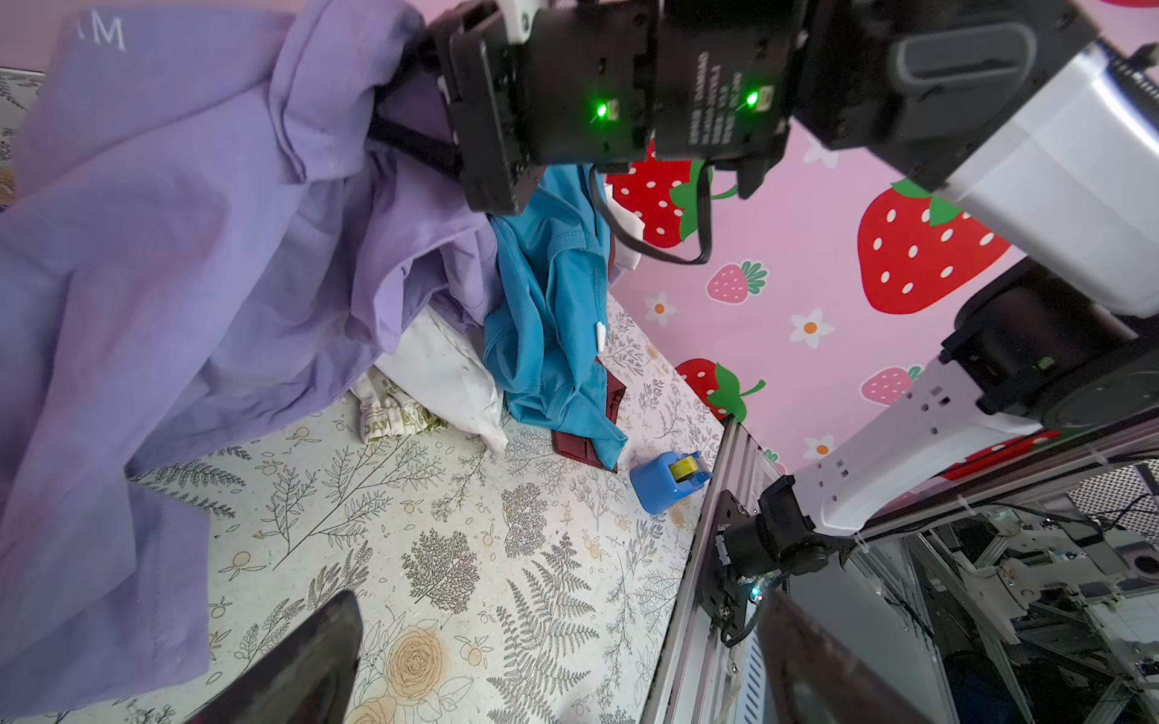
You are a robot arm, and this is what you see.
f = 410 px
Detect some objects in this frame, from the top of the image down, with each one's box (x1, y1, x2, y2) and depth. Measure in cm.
- white cloth: [375, 308, 508, 452]; 33.1 cm
- white cloth: [350, 366, 447, 443]; 33.2 cm
- dark red object: [552, 371, 626, 469]; 46.3 cm

